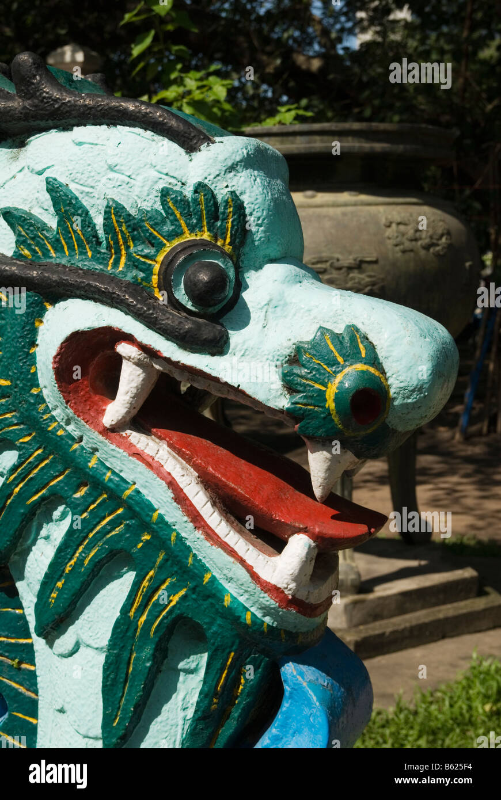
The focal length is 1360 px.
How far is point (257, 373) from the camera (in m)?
1.936
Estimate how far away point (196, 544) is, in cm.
197.8
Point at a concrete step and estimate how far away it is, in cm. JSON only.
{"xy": [403, 597], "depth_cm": 431.6}
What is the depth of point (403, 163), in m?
4.234
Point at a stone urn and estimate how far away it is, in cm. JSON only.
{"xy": [383, 231], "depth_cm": 402.4}
